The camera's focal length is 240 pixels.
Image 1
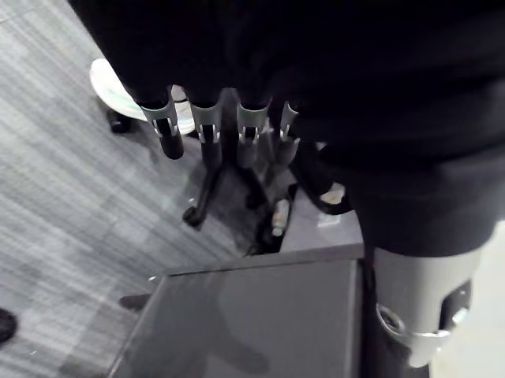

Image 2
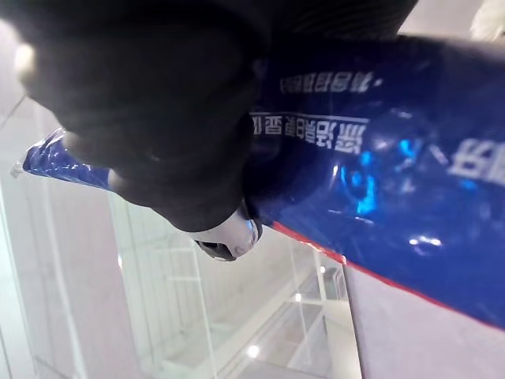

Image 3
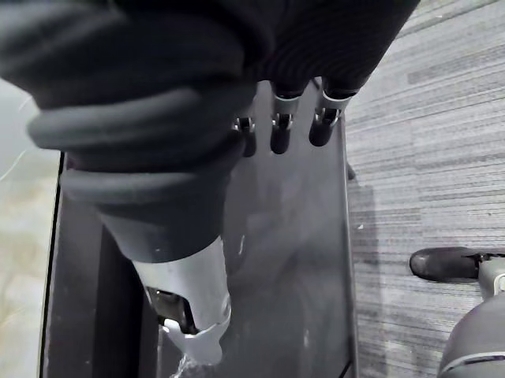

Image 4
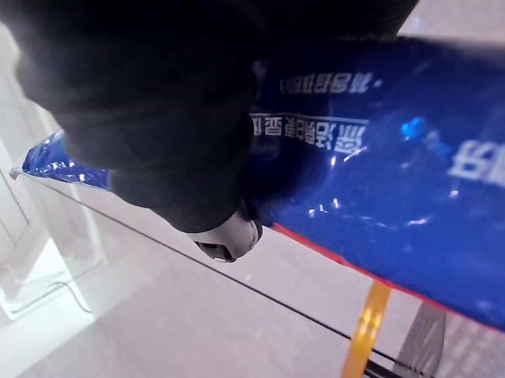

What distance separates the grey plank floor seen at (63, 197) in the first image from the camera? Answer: The estimated depth of the grey plank floor seen at (63, 197) in the first image from the camera is 21.3 in.
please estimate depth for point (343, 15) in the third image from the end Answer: Point (343, 15) in the third image from the end lies at roughly 2.5 in from the camera.
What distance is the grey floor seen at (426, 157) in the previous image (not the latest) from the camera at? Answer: Measured from the camera, the grey floor seen at (426, 157) in the previous image (not the latest) is 21.5 in away.
